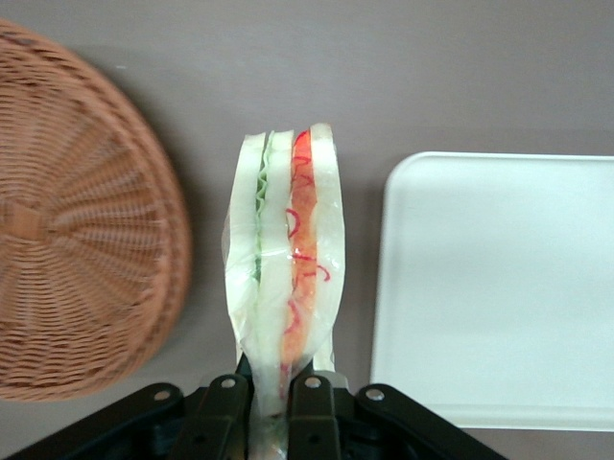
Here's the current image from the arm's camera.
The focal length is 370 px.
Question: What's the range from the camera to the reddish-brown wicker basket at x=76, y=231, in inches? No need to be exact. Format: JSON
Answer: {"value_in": 12}

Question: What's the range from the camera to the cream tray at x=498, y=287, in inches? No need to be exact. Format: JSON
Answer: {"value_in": 13}

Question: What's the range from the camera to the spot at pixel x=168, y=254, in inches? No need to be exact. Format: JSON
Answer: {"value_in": 11}

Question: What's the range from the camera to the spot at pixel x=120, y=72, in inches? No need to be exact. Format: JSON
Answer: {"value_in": 11}

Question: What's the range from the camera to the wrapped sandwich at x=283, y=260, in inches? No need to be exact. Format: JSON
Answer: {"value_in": 5}

